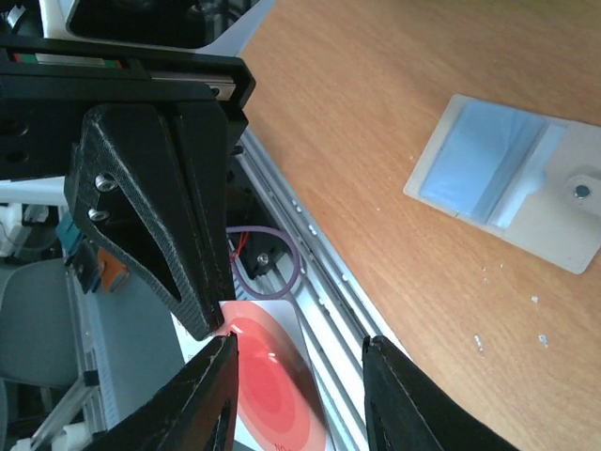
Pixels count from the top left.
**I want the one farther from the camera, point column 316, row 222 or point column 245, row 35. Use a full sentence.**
Comparing point column 245, row 35 and point column 316, row 222, the more distant object is point column 245, row 35.

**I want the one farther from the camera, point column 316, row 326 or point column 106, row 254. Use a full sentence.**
Comparing point column 106, row 254 and point column 316, row 326, the more distant object is point column 106, row 254.

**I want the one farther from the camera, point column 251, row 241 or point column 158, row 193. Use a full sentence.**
Comparing point column 158, row 193 and point column 251, row 241, the more distant object is point column 251, row 241.

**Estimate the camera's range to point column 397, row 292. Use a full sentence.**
From where the picture was taken, point column 397, row 292 is about 35.2 cm away.

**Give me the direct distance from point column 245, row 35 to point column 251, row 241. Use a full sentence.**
The actual distance between point column 245, row 35 and point column 251, row 241 is close to 38.3 cm.

